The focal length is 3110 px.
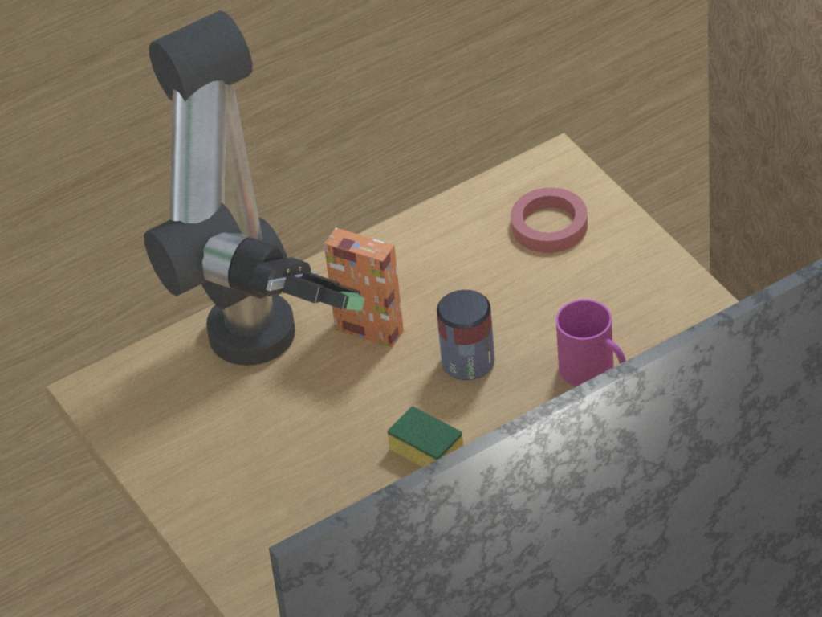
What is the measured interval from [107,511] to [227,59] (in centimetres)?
158.9

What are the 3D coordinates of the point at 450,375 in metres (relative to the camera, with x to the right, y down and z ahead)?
(0.055, 0.092, 4.274)

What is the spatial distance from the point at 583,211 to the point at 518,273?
13.8 cm

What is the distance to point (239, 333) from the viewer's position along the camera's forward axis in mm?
4311

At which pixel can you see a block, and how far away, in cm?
(353, 301), 392.6 cm

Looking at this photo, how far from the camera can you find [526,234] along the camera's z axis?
443.0 centimetres

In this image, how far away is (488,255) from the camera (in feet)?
14.567

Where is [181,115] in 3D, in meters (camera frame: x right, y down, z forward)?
(-0.295, -0.248, 3.995)

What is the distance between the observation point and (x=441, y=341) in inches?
167.15

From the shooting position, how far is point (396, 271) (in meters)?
4.260

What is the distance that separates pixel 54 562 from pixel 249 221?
1.333m

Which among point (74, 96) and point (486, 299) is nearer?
point (486, 299)

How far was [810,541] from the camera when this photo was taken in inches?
167.23

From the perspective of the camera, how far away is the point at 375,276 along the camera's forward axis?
423.6cm

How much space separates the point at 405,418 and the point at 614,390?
0.468m

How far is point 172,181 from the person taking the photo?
4006 mm

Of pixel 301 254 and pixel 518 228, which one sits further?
pixel 301 254
